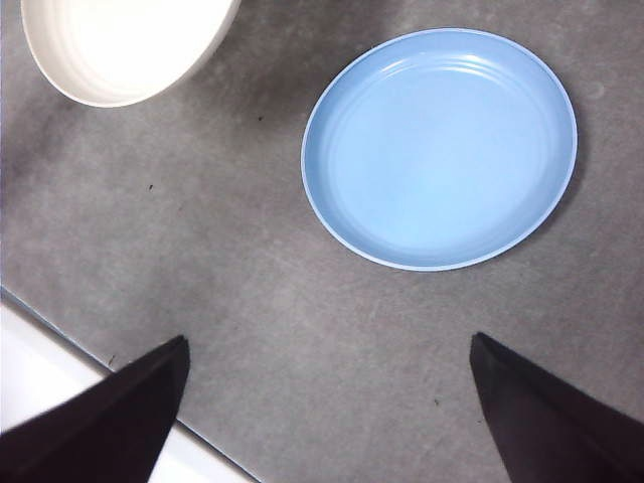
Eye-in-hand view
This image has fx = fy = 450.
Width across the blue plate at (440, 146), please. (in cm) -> Around 20.0 centimetres, I'd say.
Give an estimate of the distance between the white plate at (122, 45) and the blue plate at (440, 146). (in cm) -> 26.4 centimetres
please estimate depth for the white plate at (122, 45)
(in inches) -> 14.2 inches from the camera.
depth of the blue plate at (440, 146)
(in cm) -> 35.8 centimetres.
